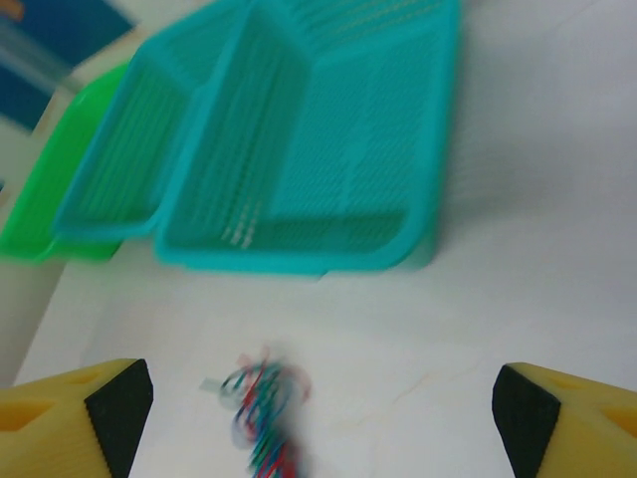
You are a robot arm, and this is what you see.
What is the true 3D distance from the point at x=161, y=120 to the point at x=521, y=27, in inches?
=> about 20.6 inches
What is the true 3D distance from the point at x=532, y=171 to the point at x=419, y=27, in inches?
=> about 8.8 inches
What is the true 3D distance from the point at x=391, y=247 to the point at x=318, y=455, in inches?
=> about 7.4 inches
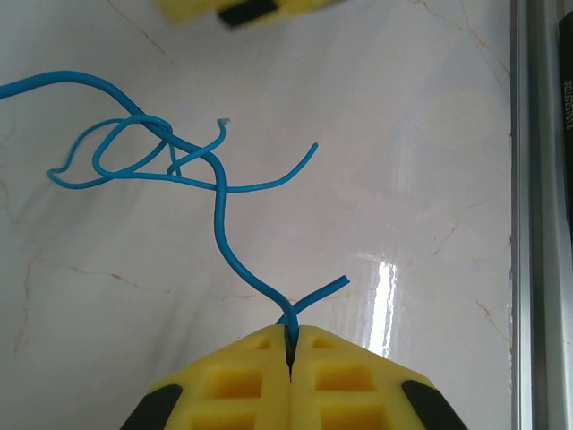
What is the true 3D distance from the point at x=161, y=147 to the point at x=502, y=137, in inches?
=> about 8.4 inches
What is the true 3D distance from the point at x=17, y=47 to the point at x=114, y=179, in inches?
=> about 3.7 inches
What is the true 3D distance from the point at x=493, y=134 to the point at x=477, y=297, in inches?
=> about 4.4 inches
